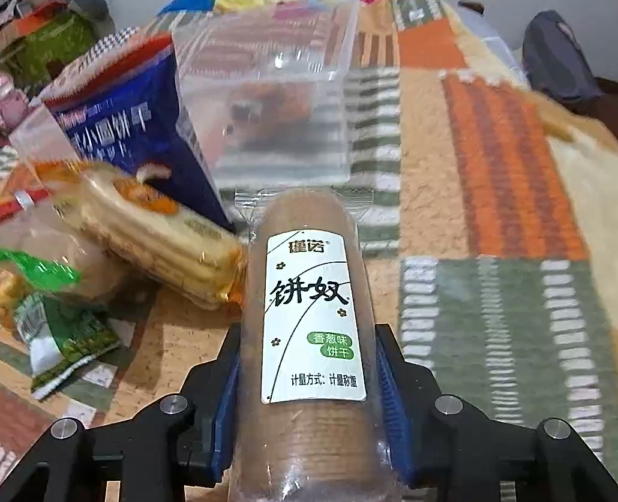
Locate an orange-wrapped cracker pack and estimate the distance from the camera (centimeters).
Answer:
(156, 232), 13.0 centimeters

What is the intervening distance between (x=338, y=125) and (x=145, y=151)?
0.095 meters

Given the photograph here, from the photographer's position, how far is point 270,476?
7.1 cm

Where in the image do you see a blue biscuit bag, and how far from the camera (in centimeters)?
(132, 130), 14.7 centimeters

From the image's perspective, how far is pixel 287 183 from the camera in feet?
0.711

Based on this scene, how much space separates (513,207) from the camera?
6.89 inches

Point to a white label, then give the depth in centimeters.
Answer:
(309, 322), 9.6 centimeters

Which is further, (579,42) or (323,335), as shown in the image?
(579,42)

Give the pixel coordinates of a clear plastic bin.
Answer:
(276,100)

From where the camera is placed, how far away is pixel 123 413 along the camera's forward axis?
5.35 inches

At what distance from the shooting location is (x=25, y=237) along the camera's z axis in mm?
119

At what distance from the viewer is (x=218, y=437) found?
72 mm

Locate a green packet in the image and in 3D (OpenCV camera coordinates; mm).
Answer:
(60, 340), at (-119, 43, 145)

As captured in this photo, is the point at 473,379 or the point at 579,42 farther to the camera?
the point at 579,42

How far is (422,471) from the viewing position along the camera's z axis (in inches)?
2.46

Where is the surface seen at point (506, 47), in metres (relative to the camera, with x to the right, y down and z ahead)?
(0.335, -0.342, 0.493)

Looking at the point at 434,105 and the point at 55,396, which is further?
the point at 434,105

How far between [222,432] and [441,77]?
0.980 feet

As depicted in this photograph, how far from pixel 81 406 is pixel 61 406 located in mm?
14

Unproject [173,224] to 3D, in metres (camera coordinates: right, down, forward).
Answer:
(-0.052, -0.010, 0.137)

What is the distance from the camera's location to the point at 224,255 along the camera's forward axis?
0.140 m

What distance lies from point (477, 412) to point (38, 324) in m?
0.190
